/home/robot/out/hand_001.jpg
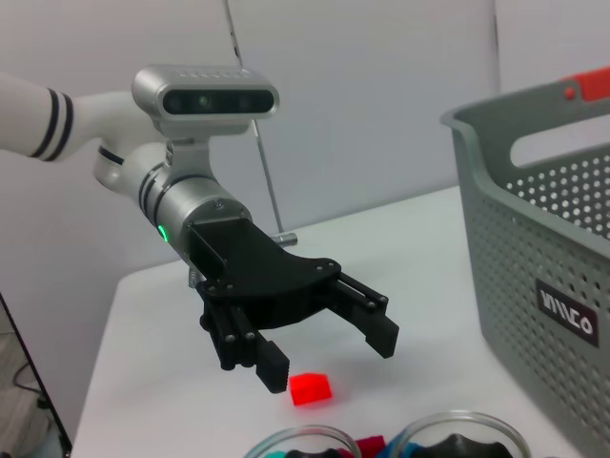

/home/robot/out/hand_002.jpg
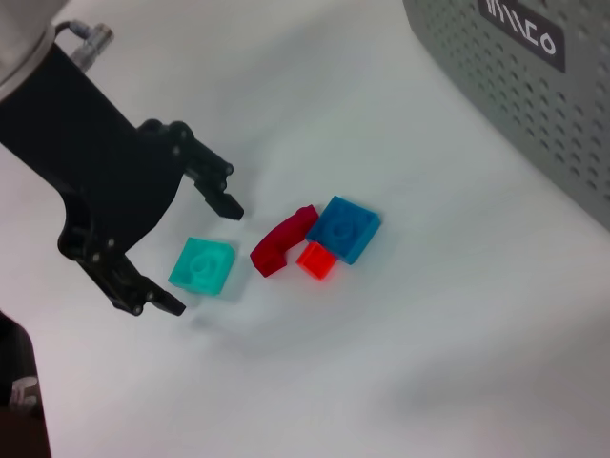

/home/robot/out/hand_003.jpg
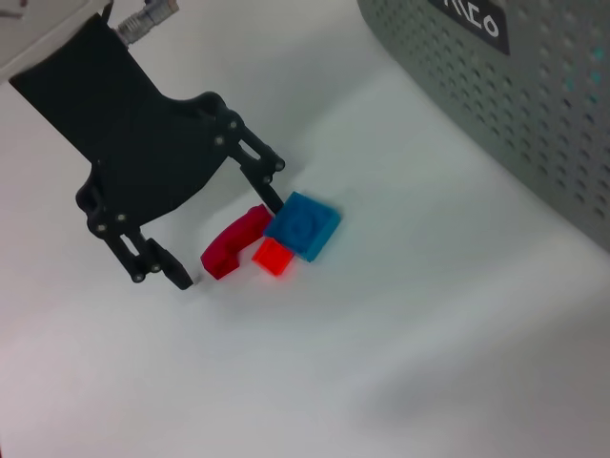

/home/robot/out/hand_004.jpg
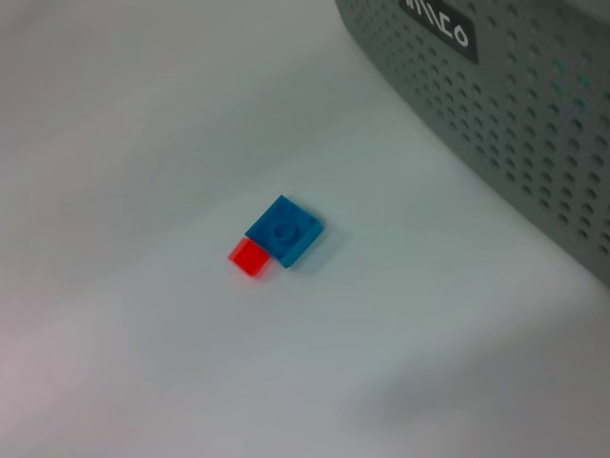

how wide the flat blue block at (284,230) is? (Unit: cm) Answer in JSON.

{"estimate_cm": 3.4}

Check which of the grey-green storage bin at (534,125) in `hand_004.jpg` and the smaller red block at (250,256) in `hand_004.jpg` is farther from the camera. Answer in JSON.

{"estimate": "smaller red block"}

